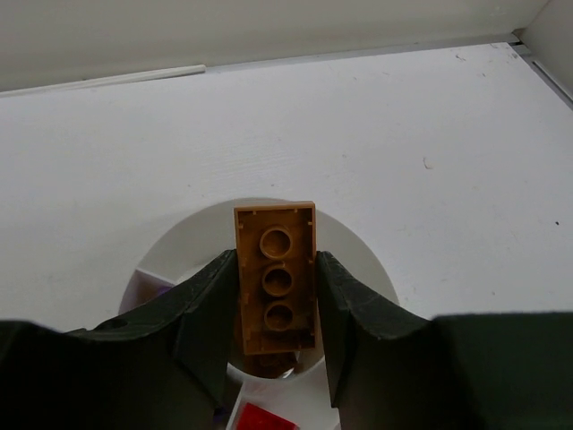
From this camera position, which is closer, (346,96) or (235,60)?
(346,96)

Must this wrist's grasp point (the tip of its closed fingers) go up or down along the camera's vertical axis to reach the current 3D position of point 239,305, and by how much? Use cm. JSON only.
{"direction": "down", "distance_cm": 1.9}

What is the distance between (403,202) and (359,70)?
0.642ft

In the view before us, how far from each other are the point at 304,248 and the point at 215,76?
12.50 inches

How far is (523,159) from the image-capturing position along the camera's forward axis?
406 millimetres

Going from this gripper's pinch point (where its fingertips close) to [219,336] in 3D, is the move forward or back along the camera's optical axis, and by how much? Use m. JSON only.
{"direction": "back", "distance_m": 0.033}

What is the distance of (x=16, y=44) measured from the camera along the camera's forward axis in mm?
329

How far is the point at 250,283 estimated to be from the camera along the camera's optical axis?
0.143 metres

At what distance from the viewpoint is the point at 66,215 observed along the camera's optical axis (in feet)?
0.938

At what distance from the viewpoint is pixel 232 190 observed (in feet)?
1.059

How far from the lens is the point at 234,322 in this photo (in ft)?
0.478

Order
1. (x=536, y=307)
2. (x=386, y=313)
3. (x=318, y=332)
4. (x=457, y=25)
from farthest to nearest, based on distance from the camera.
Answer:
(x=457, y=25)
(x=536, y=307)
(x=318, y=332)
(x=386, y=313)

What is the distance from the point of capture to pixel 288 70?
16.41 inches

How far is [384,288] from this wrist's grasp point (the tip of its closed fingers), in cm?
8.0

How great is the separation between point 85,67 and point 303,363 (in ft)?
1.272

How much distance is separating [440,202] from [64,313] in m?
0.342

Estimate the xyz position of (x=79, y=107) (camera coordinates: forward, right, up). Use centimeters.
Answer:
(34.2, -20.7, 11.1)

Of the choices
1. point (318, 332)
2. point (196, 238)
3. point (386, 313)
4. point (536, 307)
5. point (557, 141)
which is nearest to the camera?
point (386, 313)

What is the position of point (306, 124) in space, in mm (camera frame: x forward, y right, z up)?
(378, 19, 103)

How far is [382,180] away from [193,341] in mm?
302

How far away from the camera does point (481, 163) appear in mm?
391

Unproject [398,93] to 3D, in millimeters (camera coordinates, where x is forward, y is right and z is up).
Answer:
(427, 135, 155)

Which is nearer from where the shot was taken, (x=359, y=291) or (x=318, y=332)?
(x=359, y=291)

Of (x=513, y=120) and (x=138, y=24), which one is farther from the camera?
(x=513, y=120)

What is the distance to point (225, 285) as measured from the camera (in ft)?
0.405

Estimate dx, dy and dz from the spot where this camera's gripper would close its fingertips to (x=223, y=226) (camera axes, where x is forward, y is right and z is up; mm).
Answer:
(61, -34, 13)

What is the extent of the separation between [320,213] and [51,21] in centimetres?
32.1
